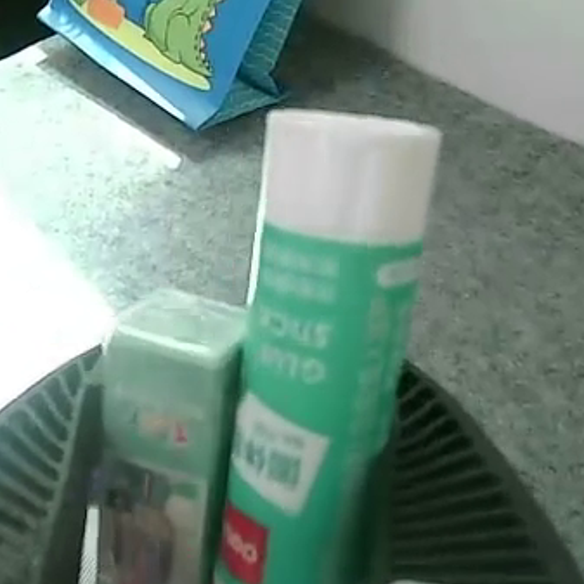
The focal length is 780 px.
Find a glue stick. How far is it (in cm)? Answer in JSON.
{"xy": [345, 175], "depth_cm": 8.7}
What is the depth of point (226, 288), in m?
0.419
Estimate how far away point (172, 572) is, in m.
0.111
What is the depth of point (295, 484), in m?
0.098
